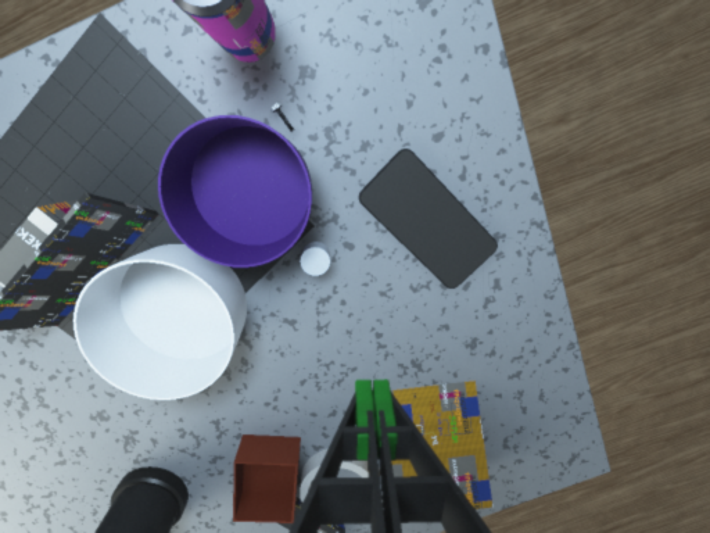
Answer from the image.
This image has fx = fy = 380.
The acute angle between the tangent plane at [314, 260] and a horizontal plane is 0°.
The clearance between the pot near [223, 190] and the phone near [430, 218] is 0.048 metres.
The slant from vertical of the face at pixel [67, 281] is 28°.
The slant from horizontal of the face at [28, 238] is 0°.
